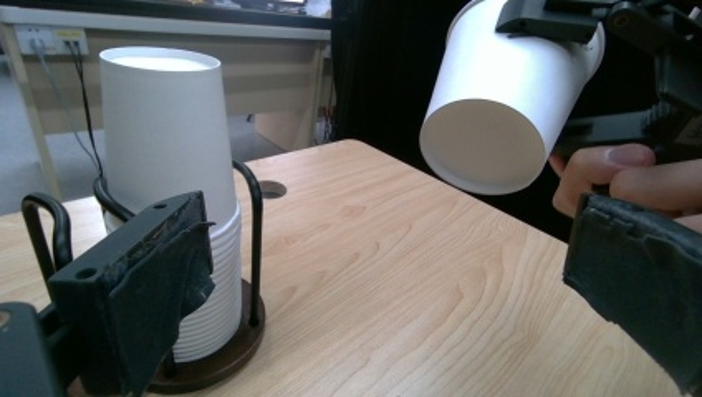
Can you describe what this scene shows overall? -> A light wood-grain table holds a stack of upside-down white cups in a rack with dark wire uprights and a round base. On the right, another white cup is held up in the air by a black gripper, with part of a person's hand beside it. Two dark gripper jaws reach in from the lower corners, and a desk and wall outlets are visible in the background.
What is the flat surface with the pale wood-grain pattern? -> A table top
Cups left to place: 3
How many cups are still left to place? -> 3 cups
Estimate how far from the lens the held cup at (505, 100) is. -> Its depth is about 5.3 inches.
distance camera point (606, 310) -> 3.1 inches or so.
